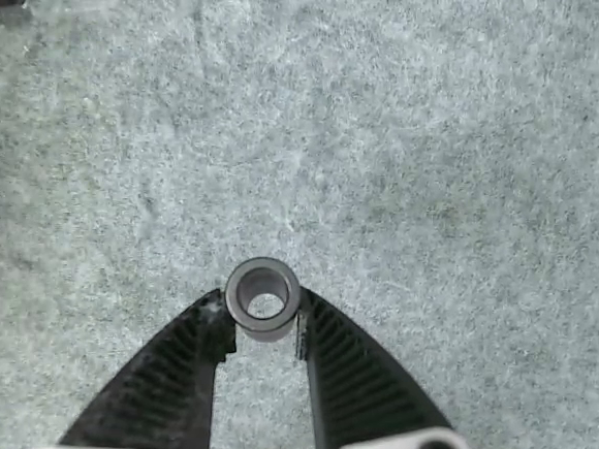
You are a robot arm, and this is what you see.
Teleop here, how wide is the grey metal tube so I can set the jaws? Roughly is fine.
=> I'd put it at 2 cm.
